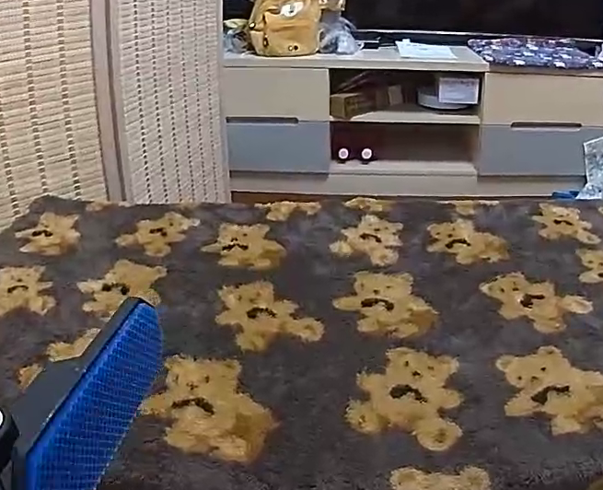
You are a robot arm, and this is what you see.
Less than 48 centimeters between the lens and the bear-patterned table cover seen at (356, 285)?
Answer:
No
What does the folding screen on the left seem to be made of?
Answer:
It seems to be made of a woven, straw-like material in a frame.
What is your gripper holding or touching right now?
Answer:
Nothing
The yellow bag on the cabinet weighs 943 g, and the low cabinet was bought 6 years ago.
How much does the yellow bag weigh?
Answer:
The yellow bag weighs 943 g.
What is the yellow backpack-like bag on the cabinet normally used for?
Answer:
It is normally used for carrying personal belongings.
